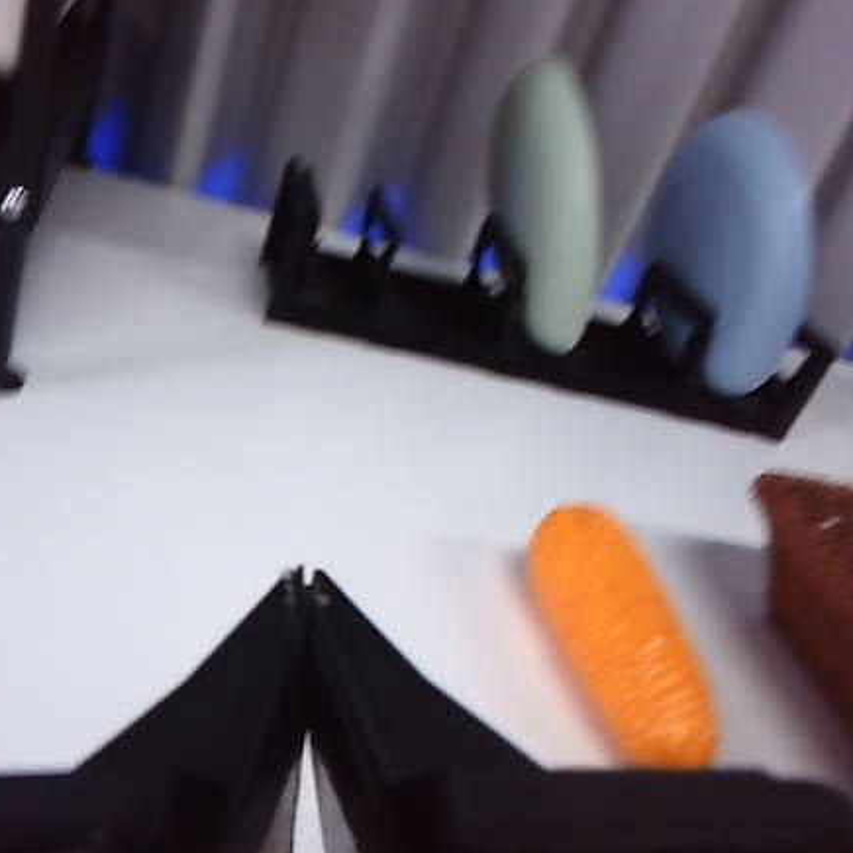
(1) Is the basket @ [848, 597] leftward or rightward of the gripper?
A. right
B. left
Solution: A
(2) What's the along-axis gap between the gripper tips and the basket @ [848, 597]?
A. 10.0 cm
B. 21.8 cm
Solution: B
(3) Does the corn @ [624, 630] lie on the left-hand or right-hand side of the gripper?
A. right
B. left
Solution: A
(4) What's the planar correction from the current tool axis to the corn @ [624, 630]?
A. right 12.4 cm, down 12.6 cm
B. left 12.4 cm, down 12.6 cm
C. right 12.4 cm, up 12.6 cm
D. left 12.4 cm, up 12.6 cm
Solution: A
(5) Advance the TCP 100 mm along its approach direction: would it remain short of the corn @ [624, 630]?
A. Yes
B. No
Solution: A
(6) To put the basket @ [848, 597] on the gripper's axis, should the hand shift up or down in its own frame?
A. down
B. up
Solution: A
